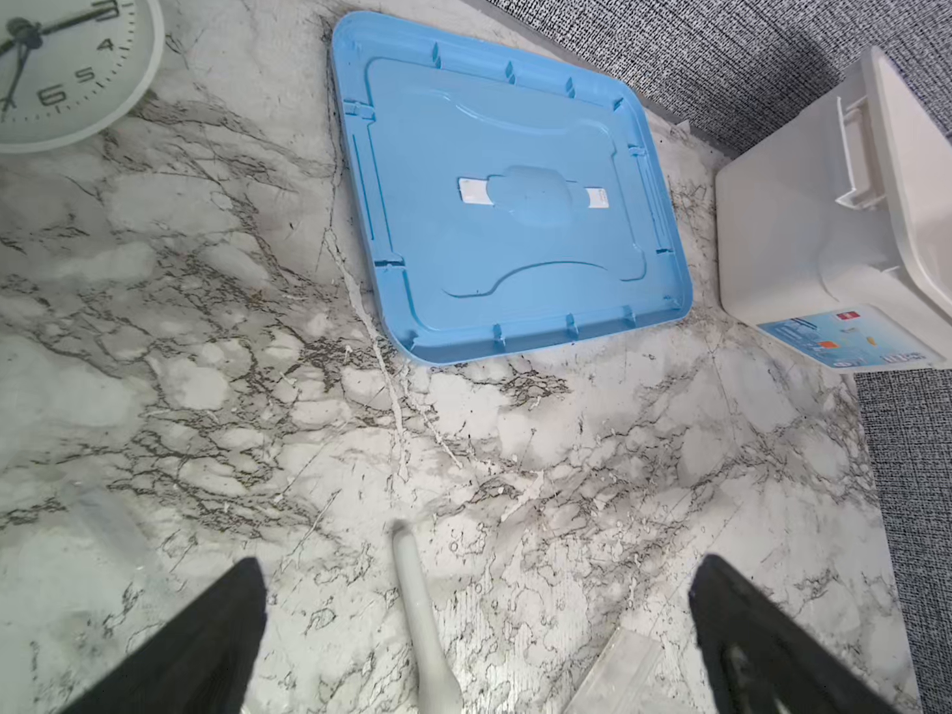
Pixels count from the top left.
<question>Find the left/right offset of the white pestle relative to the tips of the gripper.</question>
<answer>1.9 centimeters left.</answer>
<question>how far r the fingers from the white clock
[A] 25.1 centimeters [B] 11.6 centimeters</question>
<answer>[A] 25.1 centimeters</answer>
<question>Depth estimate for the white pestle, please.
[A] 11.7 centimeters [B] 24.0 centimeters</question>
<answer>[B] 24.0 centimeters</answer>
